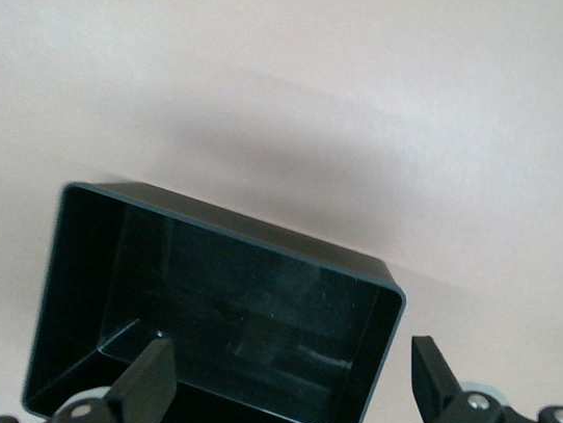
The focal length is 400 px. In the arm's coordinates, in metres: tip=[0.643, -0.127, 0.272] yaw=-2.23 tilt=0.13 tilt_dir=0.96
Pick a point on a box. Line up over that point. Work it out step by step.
Box: at (225, 299)
Going straight down, the gripper lands at: (340, 221)
Error right in the image ≈ -0.127 m
Error up in the image ≈ -0.088 m
Image right, in the arm's axes = (cos(yaw), sin(yaw)) = (cos(-2.23), sin(-2.23)) = (-0.612, -0.790)
Image up, in the arm's axes = (-sin(yaw), cos(yaw)) = (0.790, -0.612)
Move = error right × image right + error up × image up = -0.127 × (-0.612, -0.790) + (-0.088) × (0.790, -0.612) = (0.008, 0.154) m
Target = tip + move = (0.643, -0.127) + (0.008, 0.154) = (0.651, 0.027) m
Length of the move = √(0.008² + 0.154²) = 0.154 m
Lined up before moving (within 0.02 m)? 0.154 ≥ 0.02, so no
